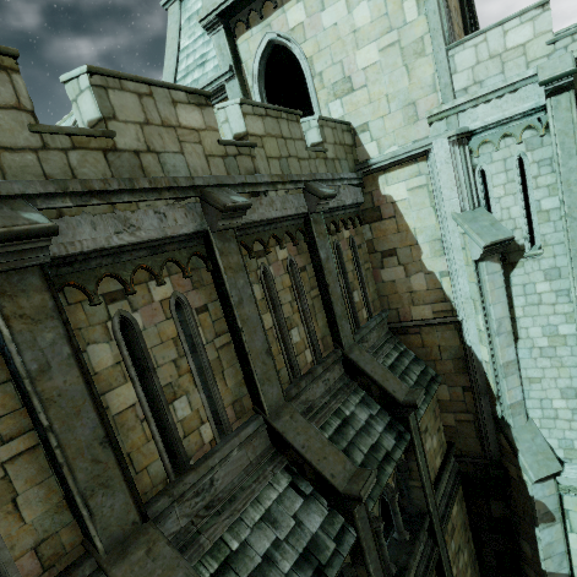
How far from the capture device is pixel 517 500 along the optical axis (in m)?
10.8

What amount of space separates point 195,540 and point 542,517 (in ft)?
33.2

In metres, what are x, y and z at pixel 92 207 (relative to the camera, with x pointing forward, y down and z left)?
(5.09, -0.98, 2.42)

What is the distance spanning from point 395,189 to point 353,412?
645cm

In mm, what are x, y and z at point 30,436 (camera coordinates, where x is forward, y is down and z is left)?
(4312, 1635, 2815)

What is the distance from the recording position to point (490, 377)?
10606 mm

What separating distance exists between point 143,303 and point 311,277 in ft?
14.7

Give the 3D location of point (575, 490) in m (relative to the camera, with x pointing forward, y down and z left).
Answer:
(10.00, 5.58, -7.91)

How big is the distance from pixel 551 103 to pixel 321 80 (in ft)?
20.0

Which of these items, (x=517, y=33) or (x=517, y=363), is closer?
(x=517, y=33)

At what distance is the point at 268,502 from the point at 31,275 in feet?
15.9

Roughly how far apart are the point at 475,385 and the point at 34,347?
11.1 m

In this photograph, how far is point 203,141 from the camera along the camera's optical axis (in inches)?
270

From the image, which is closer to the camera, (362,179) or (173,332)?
(173,332)

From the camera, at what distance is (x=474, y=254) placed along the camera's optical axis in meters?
9.91

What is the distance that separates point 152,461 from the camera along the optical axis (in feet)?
17.6

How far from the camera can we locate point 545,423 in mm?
10407

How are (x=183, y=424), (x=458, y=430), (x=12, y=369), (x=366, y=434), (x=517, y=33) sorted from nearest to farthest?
1. (x=12, y=369)
2. (x=183, y=424)
3. (x=366, y=434)
4. (x=517, y=33)
5. (x=458, y=430)

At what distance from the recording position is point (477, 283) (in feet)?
33.3

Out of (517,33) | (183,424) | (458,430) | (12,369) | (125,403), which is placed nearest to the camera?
(12,369)

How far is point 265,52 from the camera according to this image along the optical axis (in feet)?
41.9

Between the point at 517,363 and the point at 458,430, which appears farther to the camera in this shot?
the point at 458,430

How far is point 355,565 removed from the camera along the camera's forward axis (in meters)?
6.80
